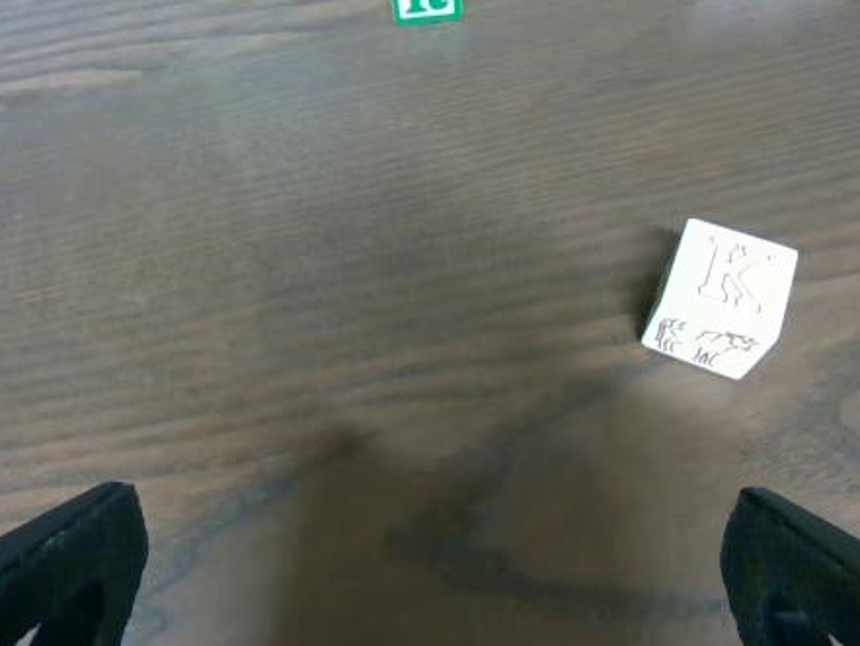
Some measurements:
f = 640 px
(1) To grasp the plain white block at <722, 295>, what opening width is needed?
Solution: It measures about 3.2 cm.
